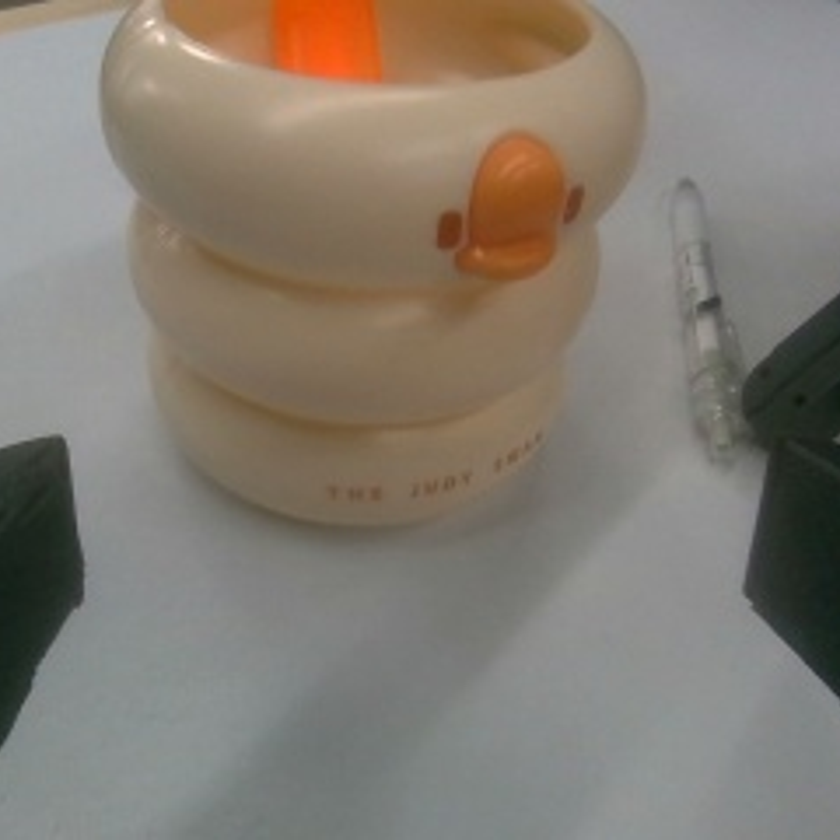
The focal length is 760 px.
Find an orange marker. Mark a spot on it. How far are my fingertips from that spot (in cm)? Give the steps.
Where the fingertips would meet: at (405, 471), depth ≈ 11.4 cm
Orange marker: at (327, 40), depth ≈ 16.3 cm
Ahead = object depth - fingertip depth = 16.3 - 11.4 = 4.9 cm
Right of the fingertips ≈ -1.2 cm
Down from the fingertips ≈ -8.9 cm
Distance = sqrt(ahead^2 + right^2 + down^2) = sqrt(4.9^2 + (-1.2)^2 + (-8.9)^2) = 10.2 cm
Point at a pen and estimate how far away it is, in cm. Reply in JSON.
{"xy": [712, 348], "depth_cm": 22.3}
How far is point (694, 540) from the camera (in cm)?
18.2
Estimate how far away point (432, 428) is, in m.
0.154
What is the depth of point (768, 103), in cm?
36.5
